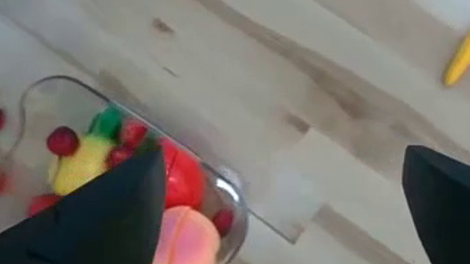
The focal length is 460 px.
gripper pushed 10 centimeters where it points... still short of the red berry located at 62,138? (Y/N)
Y
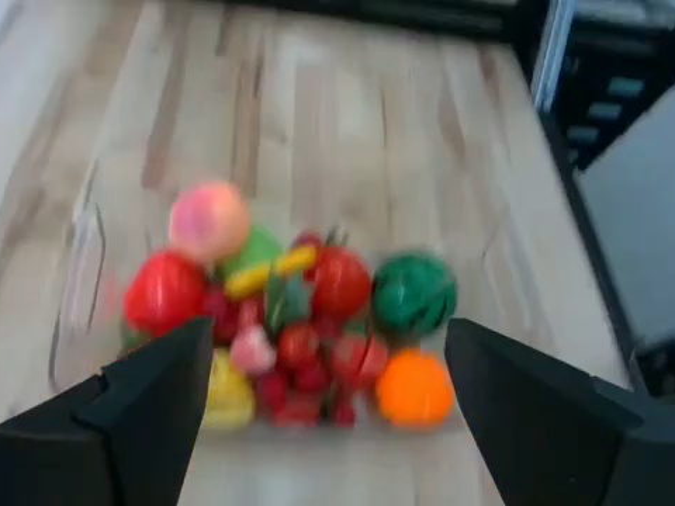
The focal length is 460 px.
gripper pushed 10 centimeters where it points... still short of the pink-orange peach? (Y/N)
Y
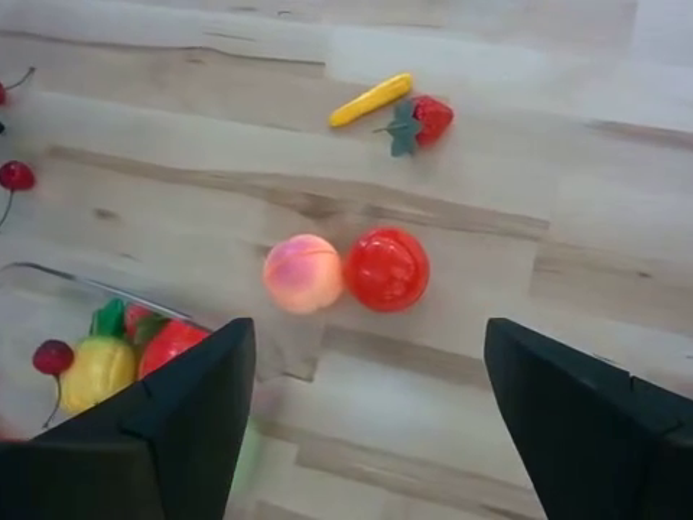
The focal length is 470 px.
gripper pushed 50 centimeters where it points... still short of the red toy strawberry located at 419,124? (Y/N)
N
